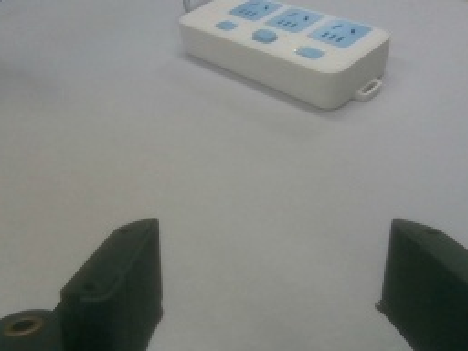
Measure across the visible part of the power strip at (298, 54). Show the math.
Physical size ≈ 16.8 cm
Edges: (180, 24), (382, 76)
Size in the image = √((382 − 180)² + (76 − 24)²) = 209 px
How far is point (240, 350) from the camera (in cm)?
17.1
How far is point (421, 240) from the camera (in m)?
0.086
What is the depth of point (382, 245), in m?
0.197
